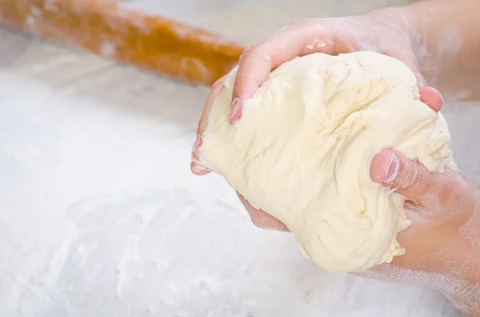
How do point column 141, row 147 and the dough ball at column 326, row 152 compare, which is closer to the camera?
Answer:
The dough ball at column 326, row 152 is nearer.
In this photo, does point column 248, row 105 lie less than 1.2 meters from the point the shot was taken from?
Answer:
Yes
What's the z-distance of point column 292, row 170 from the camera? I need it in meters.
Answer:
The depth is 0.497 meters.
How far does point column 410, row 264 lie from the point of view of this shot? I need it in meters.
Answer:
It's about 0.553 meters away.
Give the 3D distance separating the dough ball at column 326, row 152 and point column 410, row 264. I need it in meters.
Answer:
My estimate is 0.121 meters.
